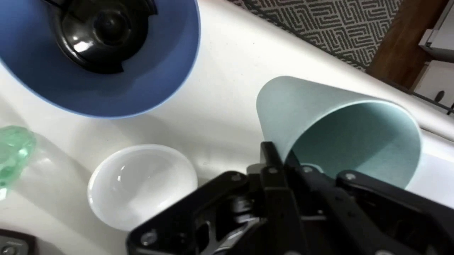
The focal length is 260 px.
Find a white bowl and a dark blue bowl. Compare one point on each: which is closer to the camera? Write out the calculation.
White bowl: at (142, 184), depth ≈ 37.7 cm
Dark blue bowl: at (170, 70), depth ≈ 29.3 cm
Depths: 29.3 < 37.7
Closer: dark blue bowl
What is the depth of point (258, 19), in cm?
34.1
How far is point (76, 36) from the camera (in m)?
0.252
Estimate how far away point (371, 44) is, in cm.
163.9
